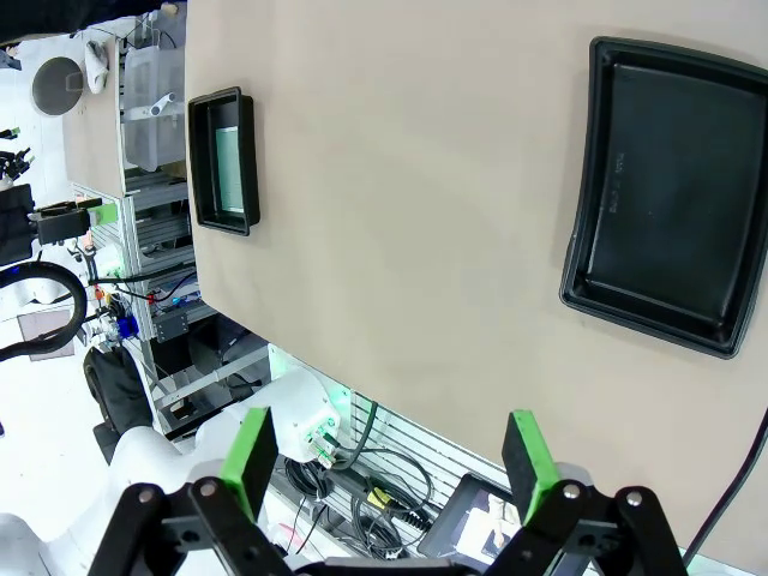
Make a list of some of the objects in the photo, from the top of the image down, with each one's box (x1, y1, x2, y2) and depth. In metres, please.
- small black plastic tray: [560, 37, 768, 358], 0.253 m
- white shoe: [85, 41, 109, 94], 1.108 m
- clear plastic bin: [124, 47, 186, 172], 1.382 m
- round grey bin: [32, 56, 84, 116], 1.207 m
- small black plastic tray: [187, 88, 260, 235], 0.536 m
- black tablet: [418, 474, 521, 571], 0.583 m

